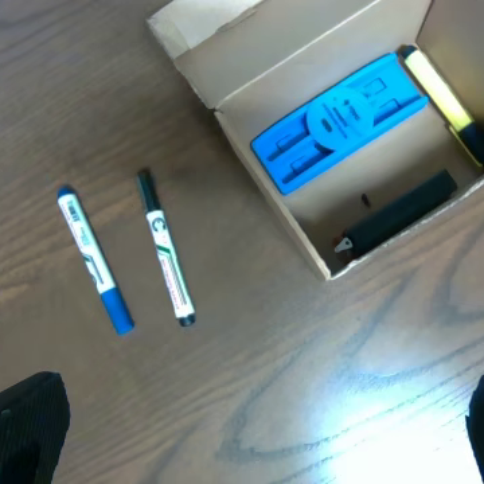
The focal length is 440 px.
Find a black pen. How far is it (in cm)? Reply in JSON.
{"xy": [167, 253], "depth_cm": 36.6}
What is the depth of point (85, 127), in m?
0.403
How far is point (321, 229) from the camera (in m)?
0.371
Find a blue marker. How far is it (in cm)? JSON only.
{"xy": [67, 200], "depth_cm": 38.0}
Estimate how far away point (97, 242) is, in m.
0.389
